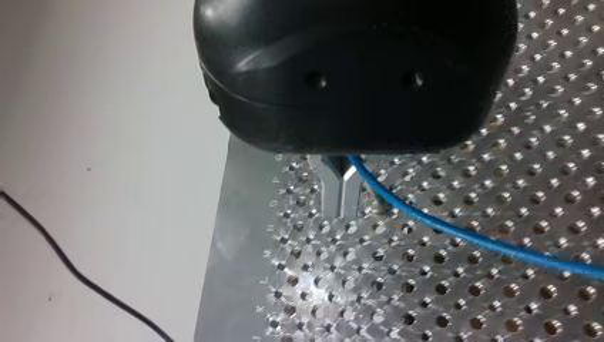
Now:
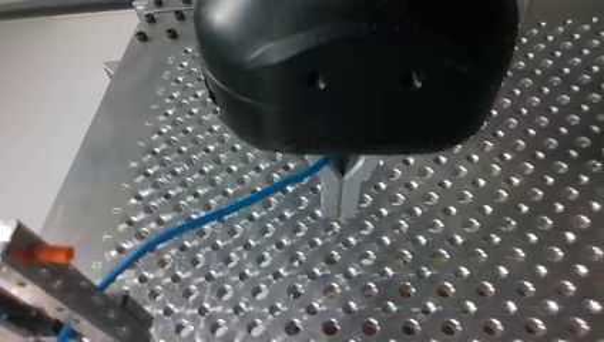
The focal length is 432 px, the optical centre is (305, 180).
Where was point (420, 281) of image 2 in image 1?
[539, 109]
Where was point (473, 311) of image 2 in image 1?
[582, 128]
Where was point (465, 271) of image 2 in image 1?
[577, 100]
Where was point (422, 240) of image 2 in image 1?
[541, 79]
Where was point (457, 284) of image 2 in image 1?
[570, 110]
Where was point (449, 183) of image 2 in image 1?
[568, 30]
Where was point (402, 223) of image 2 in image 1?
[524, 66]
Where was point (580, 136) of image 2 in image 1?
out of view
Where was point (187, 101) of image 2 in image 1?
out of view
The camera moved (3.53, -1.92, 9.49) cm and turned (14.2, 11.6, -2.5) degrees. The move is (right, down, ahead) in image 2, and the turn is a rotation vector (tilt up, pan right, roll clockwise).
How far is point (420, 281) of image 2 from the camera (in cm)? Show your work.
Same point in image 1: (539, 109)
Lens distortion: small
Corrected for the turn = (539, 109) rotated by (-14.2, -11.6, 2.5) degrees = (435, 226)
Disparity in y = 226 - 281 = -55 px
Pixels from centre = 226 - 180 = 46 px
Depth = (focal length · move down - pixels from centre · move ahead) / disparity = (432 · (-1.92) - 46 · 9.49) / (-55) = (-829.44 - 436.54) / (-55) = -1265.98 / (-55) = 23.0 cm
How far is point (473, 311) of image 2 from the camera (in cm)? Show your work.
Same point in image 1: (582, 128)
Lens distortion: small
Corrected for the turn = (582, 128) rotated by (-14.2, -11.6, 2.5) degrees = (472, 245)
Disparity in y = 245 - 311 = -66 px
Pixels from centre = 245 - 180 = 65 px
Depth = (focal length · move down - pixels from centre · move ahead) / disparity = (432 · (-1.92) - 65 · 9.49) / (-66) = (-829.44 - 616.85) / (-66) = -1446.29 / (-66) = 21.9 cm
